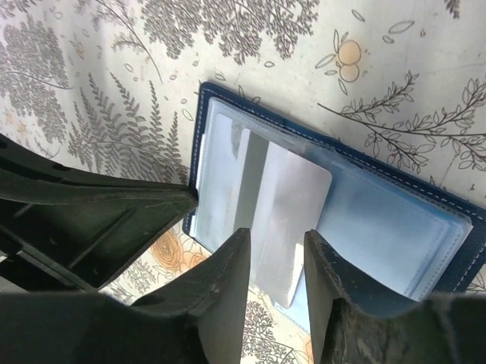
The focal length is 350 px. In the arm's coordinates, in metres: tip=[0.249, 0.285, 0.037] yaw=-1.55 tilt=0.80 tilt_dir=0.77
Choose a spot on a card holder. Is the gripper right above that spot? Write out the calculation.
Card holder: pixel (394, 211)
Where the gripper would land: (310, 217)
Error right in the image ≈ 0.041 m
Error up in the image ≈ 0.012 m
Image right, in the arm's axes = (cos(yaw), sin(yaw)) = (cos(-1.55), sin(-1.55)) = (0.021, -1.000)
Image up, in the arm's axes = (-sin(yaw), cos(yaw)) = (1.000, 0.021)
Move = error right · image right + error up · image up = 0.041 · (0.021, -1.000) + 0.012 · (1.000, 0.021) = (0.013, -0.041) m
Goal = tip + move = (0.249, 0.285) + (0.013, -0.041) = (0.262, 0.244) m
Distance to move = √(0.013² + (-0.041)²) = 0.043 m
Lined up (within 0.02 m)? 0.043 ≥ 0.02, so no
